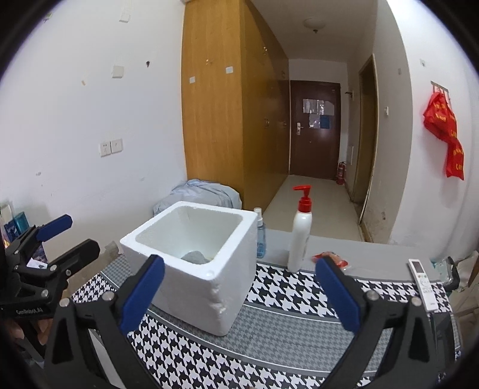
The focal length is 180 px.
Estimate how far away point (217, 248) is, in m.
0.38
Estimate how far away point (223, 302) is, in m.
0.21
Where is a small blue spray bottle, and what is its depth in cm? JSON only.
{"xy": [263, 230], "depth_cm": 43.3}
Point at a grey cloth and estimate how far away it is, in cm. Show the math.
Position in the image: (195, 191)
Endpoints: (164, 197), (237, 192)
Span in pixels = sqrt((237 - 164)^2 + (197 - 192)^2) = 73 px
Actual span ≈ 61.5 cm
Depth = focal length * actual span / span in pixels = 180 * 61.5 / 73 = 151.6 cm
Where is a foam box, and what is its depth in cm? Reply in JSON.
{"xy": [207, 295], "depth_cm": 20.0}
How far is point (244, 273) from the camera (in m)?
0.29
